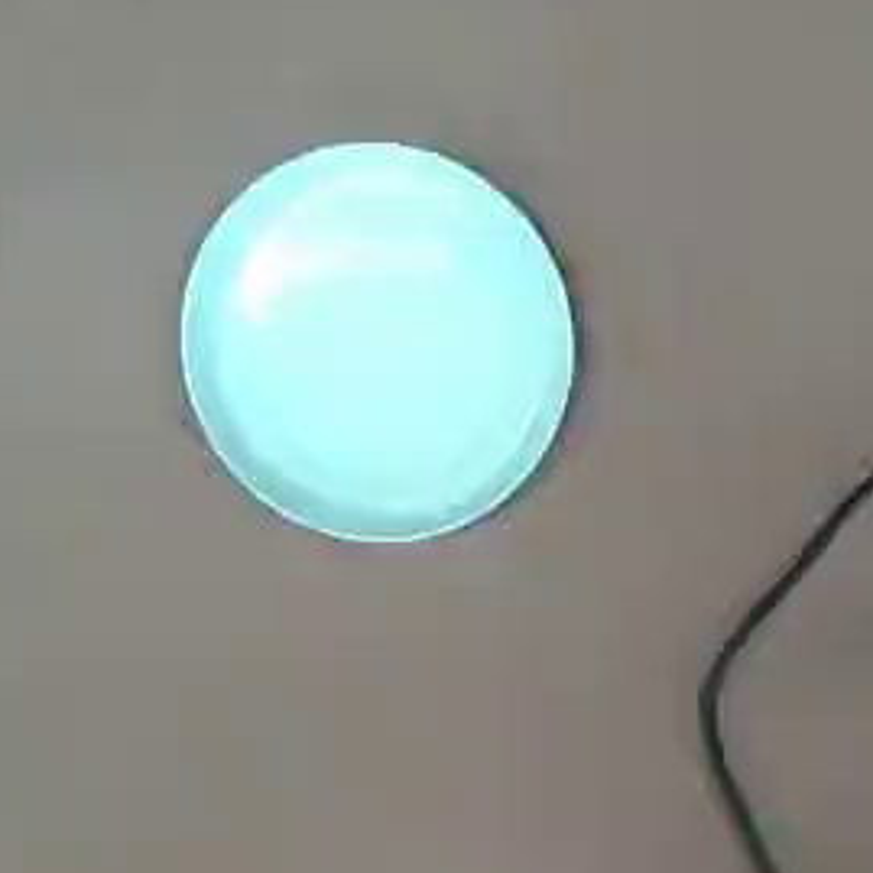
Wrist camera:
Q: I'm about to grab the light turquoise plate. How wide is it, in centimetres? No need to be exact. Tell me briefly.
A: Something like 19 cm.
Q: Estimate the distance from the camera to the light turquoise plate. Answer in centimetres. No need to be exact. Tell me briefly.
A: Close to 61 cm.
